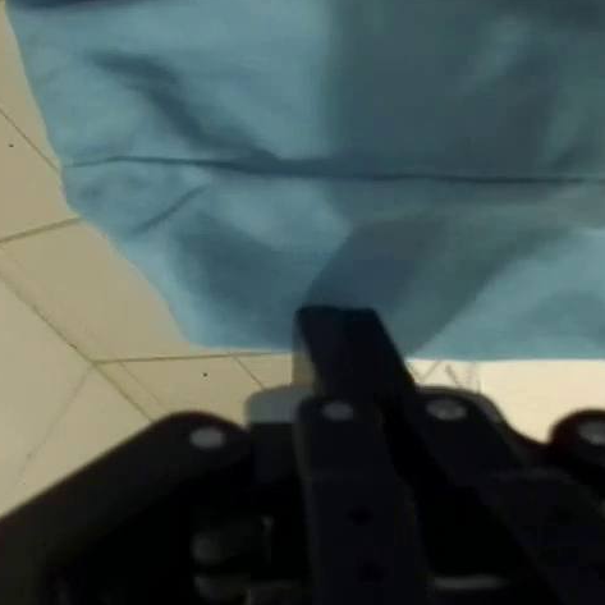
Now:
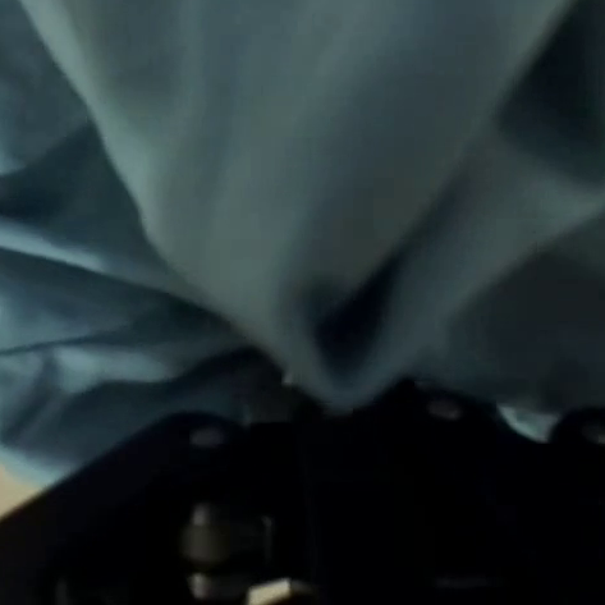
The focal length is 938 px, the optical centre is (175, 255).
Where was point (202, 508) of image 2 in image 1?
on the gripper
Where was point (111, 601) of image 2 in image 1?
on the gripper
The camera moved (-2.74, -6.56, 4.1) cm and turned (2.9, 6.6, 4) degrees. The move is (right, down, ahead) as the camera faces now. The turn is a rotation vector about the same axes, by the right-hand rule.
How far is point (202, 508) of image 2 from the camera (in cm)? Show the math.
Same point in image 1: it moves with the camera, so can't triangulate
Depth by eye ≈ 11.5 cm
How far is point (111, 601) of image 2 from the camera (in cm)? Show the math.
Same point in image 1: it moves with the camera, so can't triangulate
Depth by eye ≈ 10.3 cm
